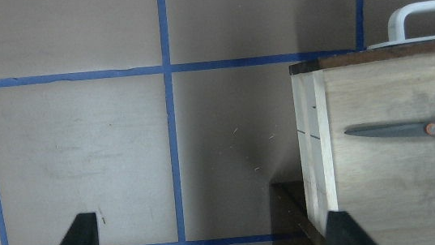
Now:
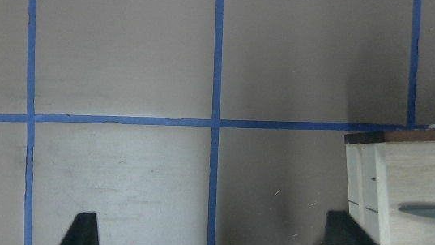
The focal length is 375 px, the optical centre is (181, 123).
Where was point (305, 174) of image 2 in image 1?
[261, 108]
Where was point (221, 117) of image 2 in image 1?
[172, 62]
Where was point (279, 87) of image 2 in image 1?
[227, 24]
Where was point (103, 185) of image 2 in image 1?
[63, 144]
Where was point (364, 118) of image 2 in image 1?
[314, 46]
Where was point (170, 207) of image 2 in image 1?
[133, 157]
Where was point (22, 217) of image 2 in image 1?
out of view
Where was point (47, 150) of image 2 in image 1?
[0, 117]
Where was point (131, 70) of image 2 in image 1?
[73, 23]
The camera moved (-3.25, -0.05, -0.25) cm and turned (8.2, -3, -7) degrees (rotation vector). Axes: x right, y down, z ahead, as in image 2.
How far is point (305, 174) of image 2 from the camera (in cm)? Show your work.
Same point in image 1: (261, 108)
Lens distortion: small
With the camera's turn undone = (261, 108) rotated by (-8.2, 3, 7) degrees = (280, 173)
Shift in x = 280 - 305 = -25 px
Pixels from centre = 280 - 181 = 99 px
Depth = (focal length * move right - pixels from centre * move ahead) / shift = (375 * (-3.25) - 99 * (-0.25)) / (-25) = (-1218.75 - (-24.75)) / (-25) = -1194 / (-25) = 47.8 cm
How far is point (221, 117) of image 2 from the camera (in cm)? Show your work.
Same point in image 1: (172, 62)
Lens distortion: small
With the camera's turn undone = (172, 62) rotated by (-8.2, 3, 7) degrees = (196, 117)
Shift in x = 196 - 221 = -25 px
Pixels from centre = 196 - 181 = 15 px
Depth = (focal length * move right - pixels from centre * move ahead) / shift = (375 * (-3.25) - 15 * (-0.25)) / (-25) = (-1218.75 - (-3.75)) / (-25) = -1215 / (-25) = 48.6 cm
